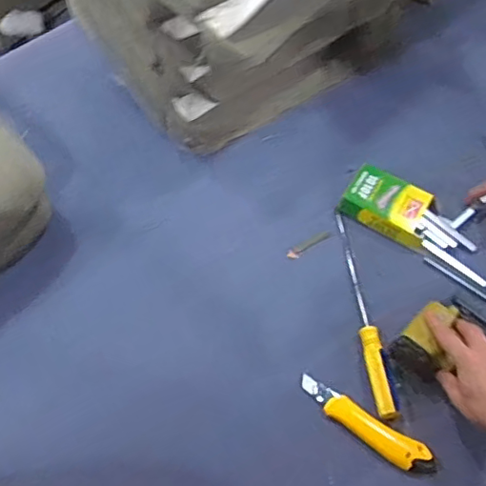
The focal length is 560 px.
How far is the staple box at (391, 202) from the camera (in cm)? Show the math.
Opposite edges: (338, 204), (422, 246)
True span across the view ≈ 13.5 cm
Span in the image = √((422 − 338)² + (246 − 204)²) = 94 px
Depth = focal length × true span / span in the image = 560 × 13.5 / 94 = 80.4 cm
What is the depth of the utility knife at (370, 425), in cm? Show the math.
Opposite edges: (301, 387), (436, 470)
True span across the view ≈ 19.1 cm
Span in the image = √((436 − 301)² + (470 − 387)²) = 158 px
Depth = focal length × true span / span in the image = 560 × 19.1 / 158 = 67.7 cm
